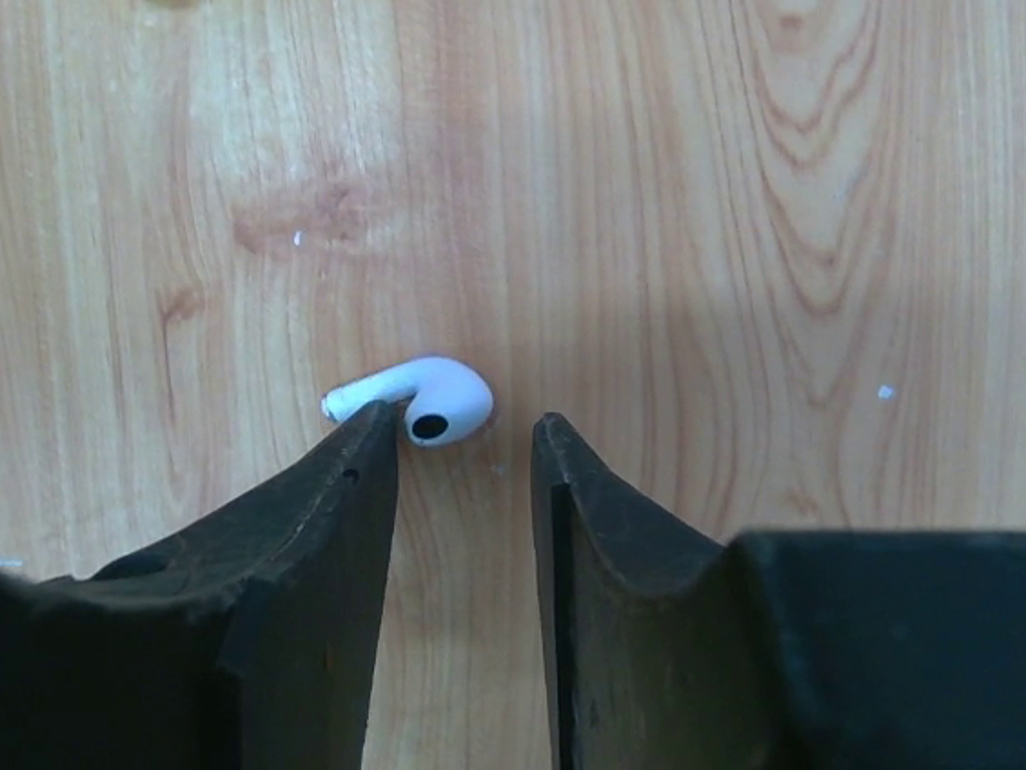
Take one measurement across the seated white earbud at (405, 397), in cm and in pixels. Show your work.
Actual span ~ 1.6 cm
Endpoints: (395, 365), (422, 446)
Span in the image = sqrt((422 - 395)**2 + (446 - 365)**2) = 85 px
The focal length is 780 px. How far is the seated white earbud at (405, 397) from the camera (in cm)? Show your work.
Depth = focal length * actual span / span in the image = 780 * 1.6 / 85 = 14.7 cm
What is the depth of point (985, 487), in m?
0.16
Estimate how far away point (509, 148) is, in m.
0.15
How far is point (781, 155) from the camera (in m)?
0.15
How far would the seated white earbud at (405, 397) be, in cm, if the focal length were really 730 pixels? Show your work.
Depth = focal length * actual span / span in the image = 730 * 1.6 / 85 = 13.7 cm
